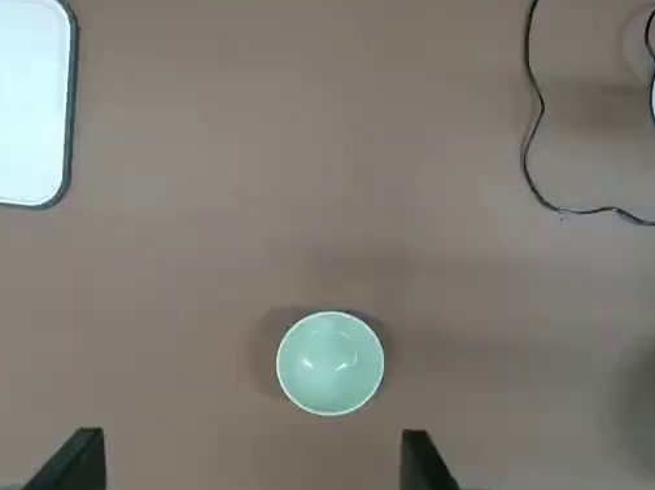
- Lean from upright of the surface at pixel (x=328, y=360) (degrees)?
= 87
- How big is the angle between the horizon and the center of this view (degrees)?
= 84
